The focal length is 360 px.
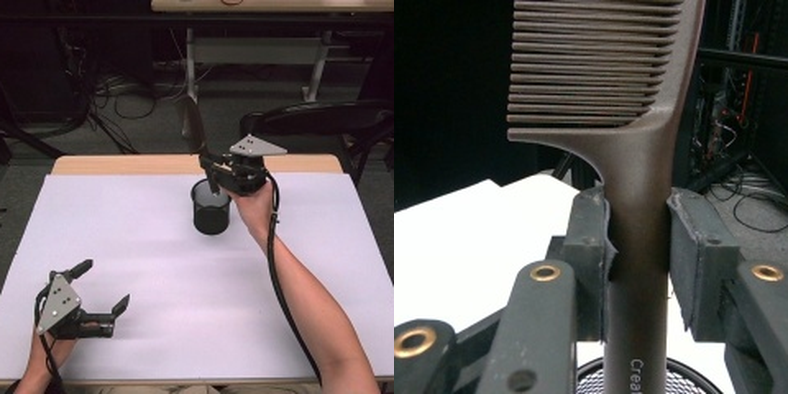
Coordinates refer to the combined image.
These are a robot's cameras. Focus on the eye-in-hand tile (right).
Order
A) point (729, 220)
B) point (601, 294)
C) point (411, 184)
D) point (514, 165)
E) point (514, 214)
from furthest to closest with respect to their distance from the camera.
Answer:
point (729, 220)
point (514, 165)
point (411, 184)
point (514, 214)
point (601, 294)

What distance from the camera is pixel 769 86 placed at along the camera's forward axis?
5.301 feet

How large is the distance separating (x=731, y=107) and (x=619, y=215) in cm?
188.1

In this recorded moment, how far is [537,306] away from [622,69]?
5.3 cm

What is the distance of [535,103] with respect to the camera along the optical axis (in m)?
0.082

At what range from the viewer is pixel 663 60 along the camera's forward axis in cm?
7.9

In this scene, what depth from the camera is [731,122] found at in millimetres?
1774

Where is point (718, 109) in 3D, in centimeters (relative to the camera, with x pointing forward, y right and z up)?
(169.8, 61.8, 42.6)

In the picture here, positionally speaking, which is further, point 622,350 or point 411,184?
point 411,184

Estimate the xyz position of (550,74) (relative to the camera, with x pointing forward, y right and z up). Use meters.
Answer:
(0.081, -0.009, 0.028)

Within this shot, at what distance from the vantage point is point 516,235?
0.425 metres

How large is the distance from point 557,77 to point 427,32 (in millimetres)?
640

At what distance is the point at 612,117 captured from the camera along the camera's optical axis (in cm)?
8.1

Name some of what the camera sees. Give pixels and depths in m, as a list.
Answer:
- brown comb (633,148): 0.081 m

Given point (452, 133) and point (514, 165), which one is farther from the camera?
point (514, 165)

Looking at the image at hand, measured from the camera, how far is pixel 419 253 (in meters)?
0.400

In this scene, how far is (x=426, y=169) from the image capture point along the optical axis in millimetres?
673

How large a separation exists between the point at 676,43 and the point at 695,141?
1613mm
